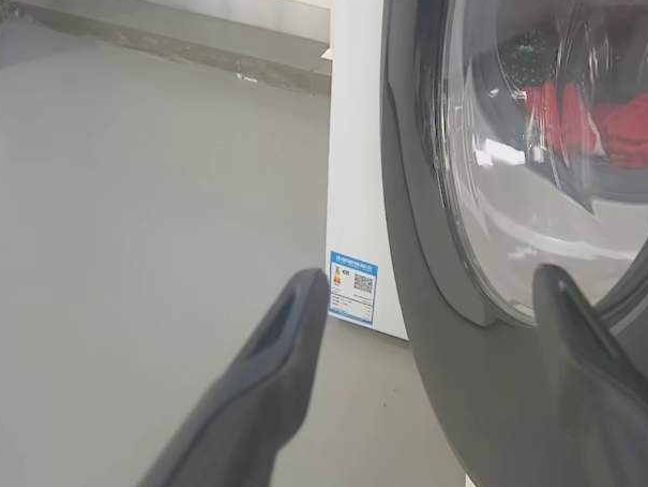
Q1. Give me the depth of the spot at pixel (x=101, y=70). (Unit: feet)
A1. 5.1 feet

Q2. Which one's nearer, the spot at pixel (x=73, y=472) or the spot at pixel (x=256, y=100)?
A2. the spot at pixel (x=73, y=472)

Q3. what is distance between the spot at pixel (x=294, y=111) and the spot at pixel (x=101, y=70)
(Unit: feet)
A3. 2.0 feet

Q4. How far does the spot at pixel (x=51, y=477) sit from the spot at pixel (x=256, y=100)? (Unit: feet)
A4. 3.2 feet

Q5. What margin of depth does the spot at pixel (x=23, y=73) have over the spot at pixel (x=51, y=477)? (Unit: feet)
A5. 3.0 feet

